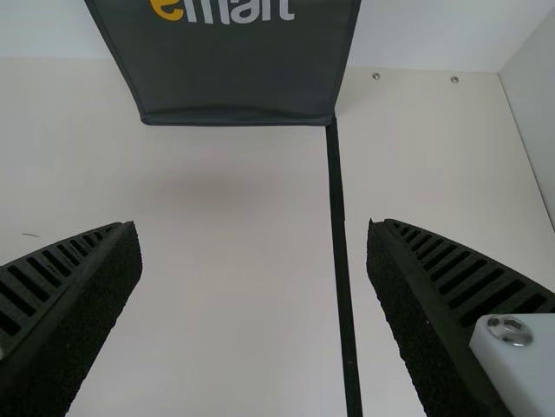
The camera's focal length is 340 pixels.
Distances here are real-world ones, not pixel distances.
Input: How far is pixel column 346, row 327 away from pixel column 217, row 392?
Output: roughly 6.5 in
Input: How far is pixel column 456, row 254 away from pixel column 121, row 183?
Output: roughly 18.8 in
Input: How far is pixel column 359, row 61 away from pixel column 146, row 26?
Output: roughly 14.3 in
Input: Pixel column 217, row 392 closer than 7 in to the lens? Answer yes or no.
Output: no
Input: Is it the case that pixel column 359, row 61 lies farther from the camera than pixel column 146, row 26? Answer yes or no.
Output: yes
Input: From where the camera stands, is pixel column 121, row 183 or pixel column 346, row 327 closer?
Output: pixel column 346, row 327
